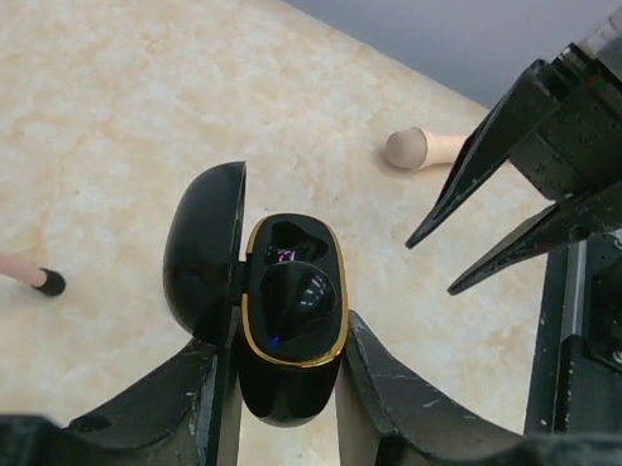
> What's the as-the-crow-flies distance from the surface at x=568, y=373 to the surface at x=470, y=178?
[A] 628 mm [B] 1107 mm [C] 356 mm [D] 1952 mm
C
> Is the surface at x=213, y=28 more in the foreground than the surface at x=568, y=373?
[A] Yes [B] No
B
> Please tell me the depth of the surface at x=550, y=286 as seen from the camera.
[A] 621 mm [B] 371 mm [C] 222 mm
A
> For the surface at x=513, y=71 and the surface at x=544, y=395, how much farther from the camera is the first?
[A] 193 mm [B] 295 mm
B
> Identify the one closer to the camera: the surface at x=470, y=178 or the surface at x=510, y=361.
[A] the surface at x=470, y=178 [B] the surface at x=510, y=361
A
